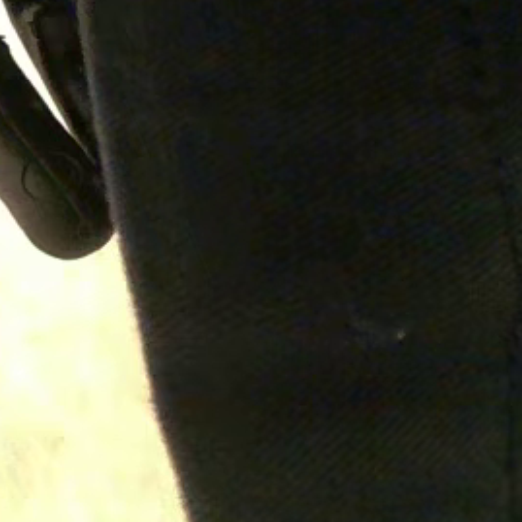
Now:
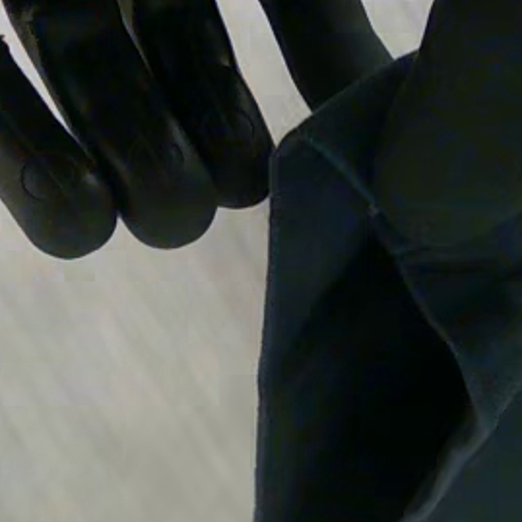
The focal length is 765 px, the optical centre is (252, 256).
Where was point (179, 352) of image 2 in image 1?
out of view
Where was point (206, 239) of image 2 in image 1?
hidden
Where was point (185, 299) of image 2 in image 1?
[150, 482]
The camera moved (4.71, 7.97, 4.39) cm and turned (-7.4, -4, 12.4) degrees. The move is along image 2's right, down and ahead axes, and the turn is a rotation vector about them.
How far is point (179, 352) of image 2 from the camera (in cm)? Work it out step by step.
Match in image 1: out of view, so can't triangulate
Estimated depth ≈ 60.2 cm
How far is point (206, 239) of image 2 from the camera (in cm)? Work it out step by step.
Match in image 1: hidden, so can't triangulate
Estimated depth ≈ 61.6 cm
